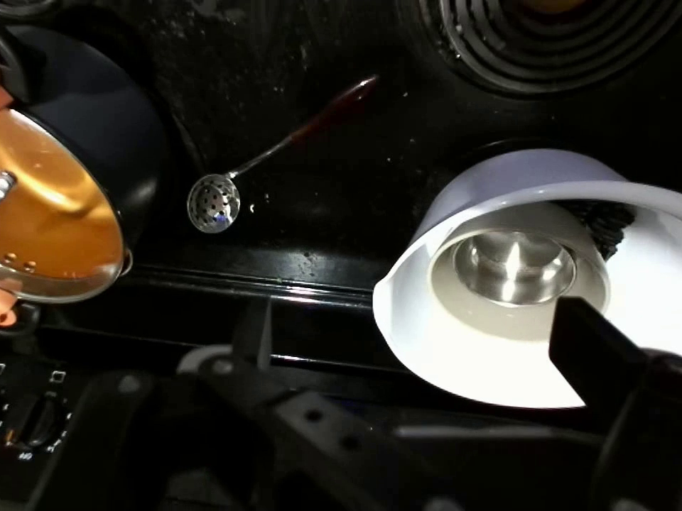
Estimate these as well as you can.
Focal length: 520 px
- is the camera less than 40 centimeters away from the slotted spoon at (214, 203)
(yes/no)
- No
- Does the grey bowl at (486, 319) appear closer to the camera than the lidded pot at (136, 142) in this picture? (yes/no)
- No
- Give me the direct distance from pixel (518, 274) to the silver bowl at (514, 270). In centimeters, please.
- 0.6 centimeters
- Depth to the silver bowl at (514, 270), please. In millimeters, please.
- 569 millimeters
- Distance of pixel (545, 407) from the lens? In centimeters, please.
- 52.0 centimeters
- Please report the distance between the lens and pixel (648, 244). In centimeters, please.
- 48.6 centimeters
